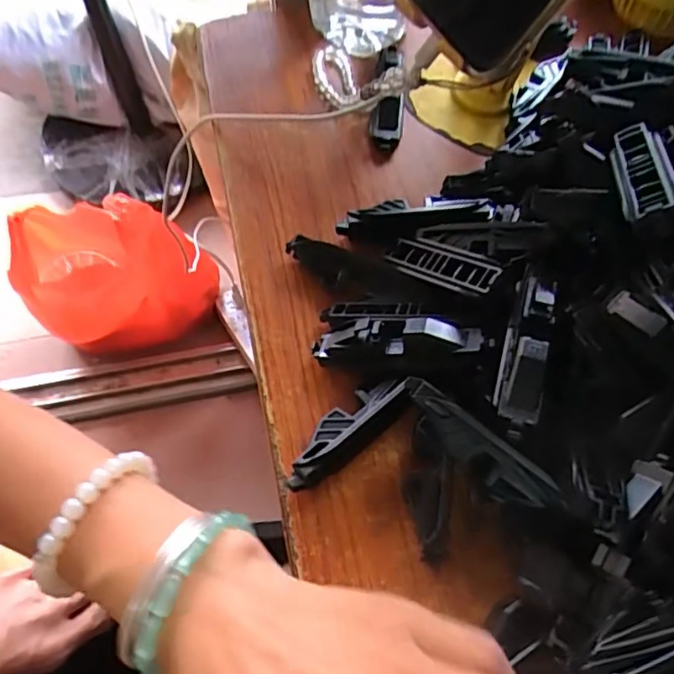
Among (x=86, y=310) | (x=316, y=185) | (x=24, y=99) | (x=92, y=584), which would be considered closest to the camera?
(x=92, y=584)

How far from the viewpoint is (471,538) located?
0.248 m

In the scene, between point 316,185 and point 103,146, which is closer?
point 316,185

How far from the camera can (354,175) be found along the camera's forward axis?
0.358m

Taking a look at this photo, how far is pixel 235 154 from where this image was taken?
1.157 feet

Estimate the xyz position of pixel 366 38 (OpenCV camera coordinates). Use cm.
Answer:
(1.9, -19.6, 40.1)

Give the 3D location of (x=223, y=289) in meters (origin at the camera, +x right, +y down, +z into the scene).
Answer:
(-0.187, -0.077, 1.005)

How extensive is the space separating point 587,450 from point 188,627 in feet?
0.518

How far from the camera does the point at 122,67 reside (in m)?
1.072

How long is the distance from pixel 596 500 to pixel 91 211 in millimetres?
821

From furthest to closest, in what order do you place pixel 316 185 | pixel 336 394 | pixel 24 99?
pixel 24 99, pixel 316 185, pixel 336 394

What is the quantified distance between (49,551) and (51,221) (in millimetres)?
730

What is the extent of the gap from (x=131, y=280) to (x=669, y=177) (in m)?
0.705

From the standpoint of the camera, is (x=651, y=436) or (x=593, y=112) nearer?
(x=651, y=436)

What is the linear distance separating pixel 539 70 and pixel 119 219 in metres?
0.544

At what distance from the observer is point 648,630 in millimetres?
173

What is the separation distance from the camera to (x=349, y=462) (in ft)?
0.885

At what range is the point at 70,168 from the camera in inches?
43.06

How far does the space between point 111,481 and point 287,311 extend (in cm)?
11.6

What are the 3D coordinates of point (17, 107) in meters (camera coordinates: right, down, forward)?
(-0.579, -0.416, 1.118)

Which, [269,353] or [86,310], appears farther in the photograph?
[86,310]

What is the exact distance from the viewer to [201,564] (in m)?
0.217

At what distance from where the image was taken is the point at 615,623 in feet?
0.577
